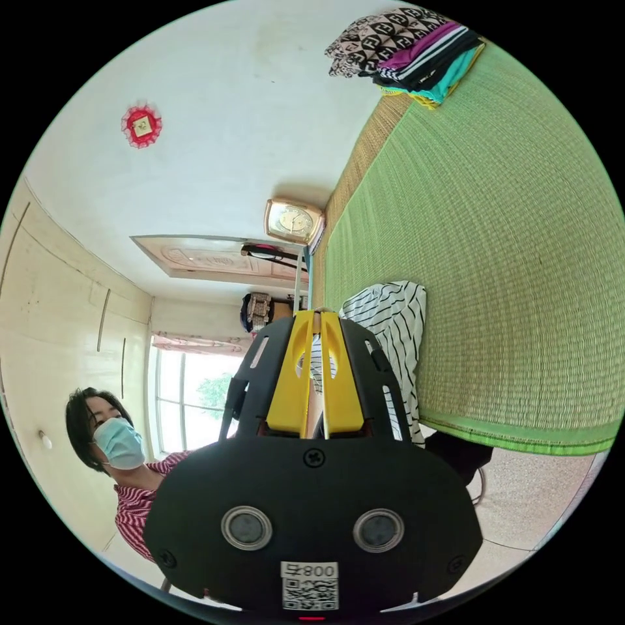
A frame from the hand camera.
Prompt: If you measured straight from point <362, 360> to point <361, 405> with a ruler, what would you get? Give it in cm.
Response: Approximately 2.3 centimeters

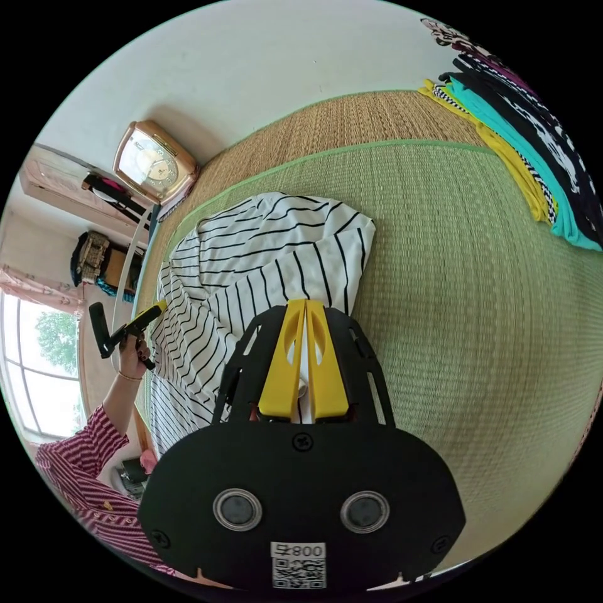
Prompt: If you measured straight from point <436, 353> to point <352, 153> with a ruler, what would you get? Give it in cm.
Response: Approximately 25.9 centimeters

